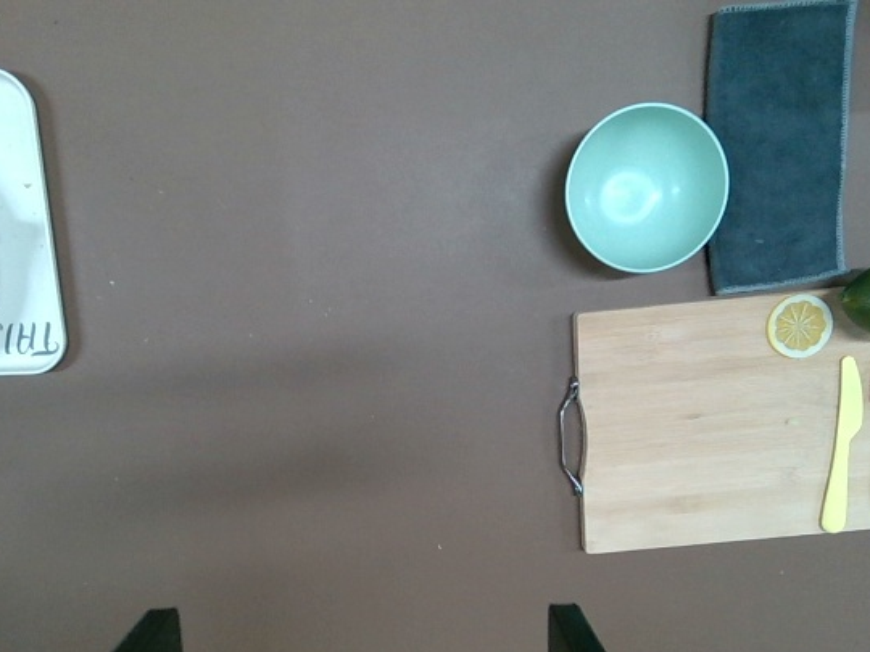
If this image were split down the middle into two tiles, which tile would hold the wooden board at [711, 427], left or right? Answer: right
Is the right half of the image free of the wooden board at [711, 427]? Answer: no
